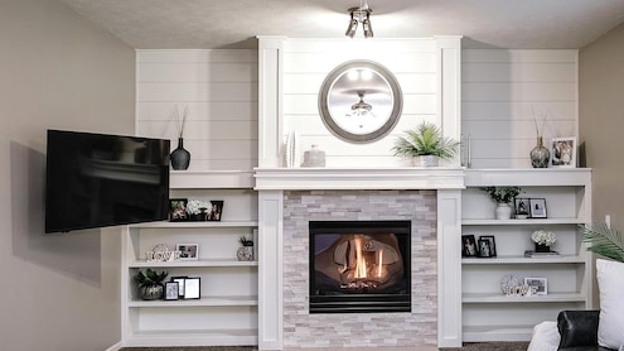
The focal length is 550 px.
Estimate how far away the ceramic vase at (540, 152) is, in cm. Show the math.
Edge pixels: (540, 135), (540, 168)
Actual span: about 28.8 cm
Apparent span = 168 - 135 = 33 px
Distance = focal length * actual span / apparent span = 550 * 28.8 / 33 = 480.0 cm
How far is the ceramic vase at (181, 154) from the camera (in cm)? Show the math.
Edge pixels: (180, 137), (180, 170)
Actual span: about 29.1 cm
Apparent span = 170 - 137 = 33 px
Distance = focal length * actual span / apparent span = 550 * 29.1 / 33 = 485.0 cm
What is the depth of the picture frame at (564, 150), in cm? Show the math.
Edge pixels: (563, 137), (563, 167)
Actual span: about 26.2 cm
Apparent span = 167 - 137 = 30 px
Distance = focal length * actual span / apparent span = 550 * 26.2 / 30 = 480.3 cm
